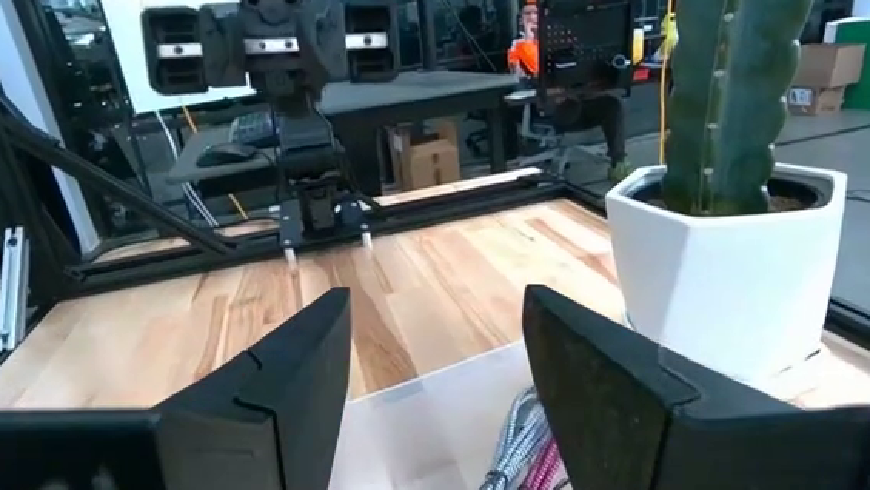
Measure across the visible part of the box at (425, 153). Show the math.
Real size ≈ 47.4 cm
Edge pixels: (391, 160), (458, 148)
Size in pixels = √((458 − 391)² + (160 − 148)²) = 68 px
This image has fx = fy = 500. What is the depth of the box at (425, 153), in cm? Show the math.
Depth = focal length × real size ÷ size in pixels = 500 × 47.4 ÷ 68 = 348.5 cm
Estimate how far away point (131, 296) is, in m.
0.647
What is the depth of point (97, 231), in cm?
334.4
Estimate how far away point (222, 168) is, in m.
1.026
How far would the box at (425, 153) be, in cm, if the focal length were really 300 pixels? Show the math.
Depth = focal length × real size ÷ size in pixels = 300 × 47.4 ÷ 68 = 209.1 cm
